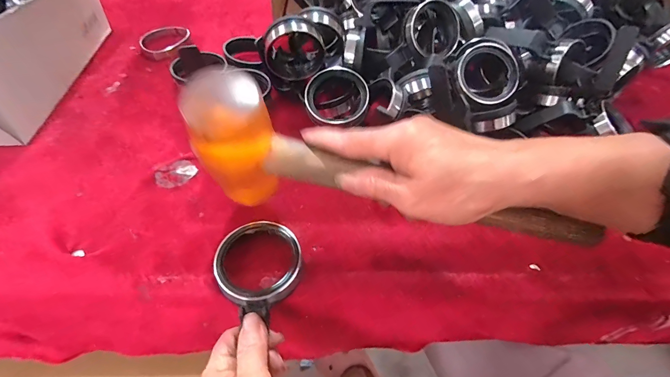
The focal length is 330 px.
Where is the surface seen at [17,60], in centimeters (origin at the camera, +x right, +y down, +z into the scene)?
(-32.5, -13.2, 33.3)

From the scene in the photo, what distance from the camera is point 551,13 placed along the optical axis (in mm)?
476

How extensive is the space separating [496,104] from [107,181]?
42.4cm

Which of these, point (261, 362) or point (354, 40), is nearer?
point (261, 362)

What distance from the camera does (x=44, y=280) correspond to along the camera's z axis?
273mm

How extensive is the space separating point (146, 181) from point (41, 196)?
9.2cm

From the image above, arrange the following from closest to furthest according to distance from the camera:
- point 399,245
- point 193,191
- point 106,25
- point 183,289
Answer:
1. point 183,289
2. point 399,245
3. point 193,191
4. point 106,25

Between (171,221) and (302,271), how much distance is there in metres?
0.137

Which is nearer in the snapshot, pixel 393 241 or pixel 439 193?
pixel 439 193

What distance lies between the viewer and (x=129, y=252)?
28.2cm

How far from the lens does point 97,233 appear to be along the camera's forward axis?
0.290 metres

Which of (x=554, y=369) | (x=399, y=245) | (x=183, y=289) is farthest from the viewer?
(x=554, y=369)

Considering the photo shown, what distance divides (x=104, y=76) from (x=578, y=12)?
0.671 metres

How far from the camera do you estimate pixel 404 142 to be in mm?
195

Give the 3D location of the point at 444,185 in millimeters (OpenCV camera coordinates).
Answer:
(63, -2, 186)

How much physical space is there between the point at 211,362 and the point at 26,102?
13.63 inches

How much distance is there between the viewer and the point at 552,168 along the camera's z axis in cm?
17.7

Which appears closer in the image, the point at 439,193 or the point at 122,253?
the point at 439,193

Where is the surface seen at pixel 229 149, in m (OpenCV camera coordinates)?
(-0.071, -0.026, 0.218)

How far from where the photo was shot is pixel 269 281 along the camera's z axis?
10.75 inches

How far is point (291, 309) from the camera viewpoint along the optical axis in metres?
0.285

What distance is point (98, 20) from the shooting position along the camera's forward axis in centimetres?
48.2

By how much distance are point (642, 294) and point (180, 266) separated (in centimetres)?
42.1
